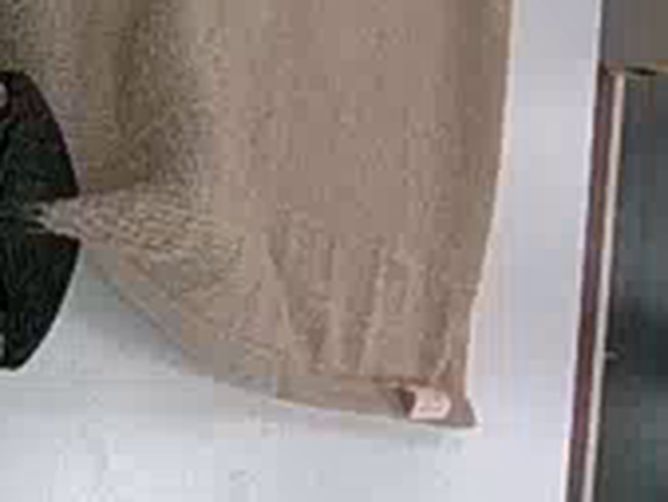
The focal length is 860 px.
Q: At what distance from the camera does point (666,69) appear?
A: Approx. 286.8 centimetres
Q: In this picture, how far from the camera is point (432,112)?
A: Approx. 40.0 centimetres
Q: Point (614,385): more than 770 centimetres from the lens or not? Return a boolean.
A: False
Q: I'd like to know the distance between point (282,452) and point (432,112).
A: Approx. 17.0 centimetres
